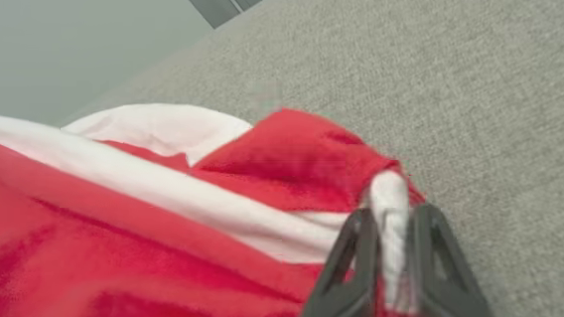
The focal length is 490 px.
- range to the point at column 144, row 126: 178 millimetres.
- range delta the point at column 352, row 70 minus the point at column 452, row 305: 104 millimetres.
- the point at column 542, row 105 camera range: 115 millimetres.
